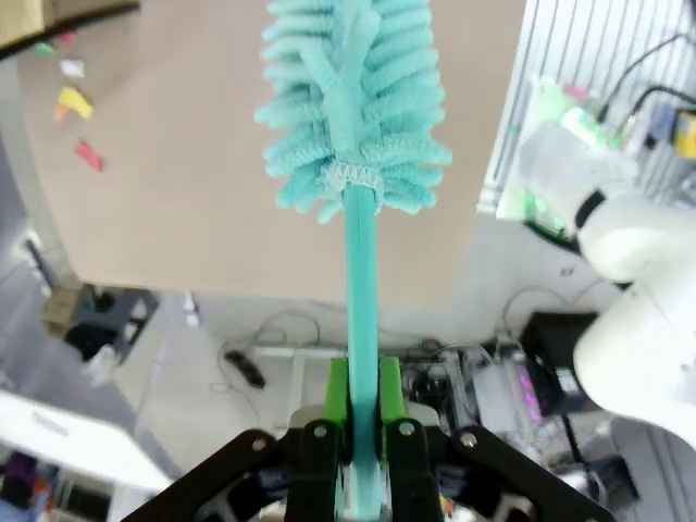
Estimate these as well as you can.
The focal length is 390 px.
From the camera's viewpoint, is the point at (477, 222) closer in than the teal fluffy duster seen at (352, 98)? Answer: No.
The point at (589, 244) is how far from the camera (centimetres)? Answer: ~41.0 centimetres.
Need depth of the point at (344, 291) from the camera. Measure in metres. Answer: ~0.569 metres.
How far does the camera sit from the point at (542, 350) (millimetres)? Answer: ~1719 millimetres.
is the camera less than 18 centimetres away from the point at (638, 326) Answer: No.
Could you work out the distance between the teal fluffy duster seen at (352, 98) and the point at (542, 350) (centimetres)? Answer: ~189.9 centimetres.
